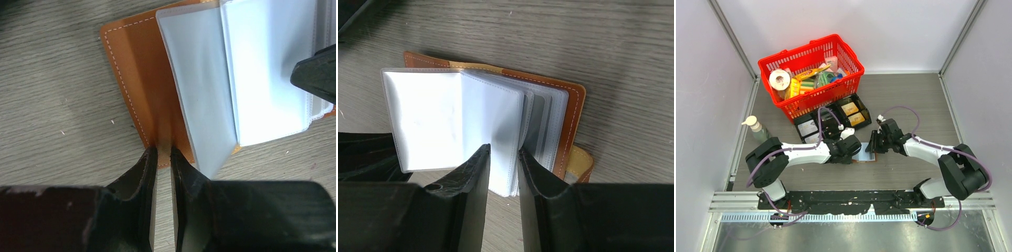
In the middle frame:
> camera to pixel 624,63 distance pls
Estimated at 10.9 centimetres.
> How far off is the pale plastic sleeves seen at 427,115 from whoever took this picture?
It's 16.3 centimetres away.
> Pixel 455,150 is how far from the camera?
The depth is 18.6 centimetres.
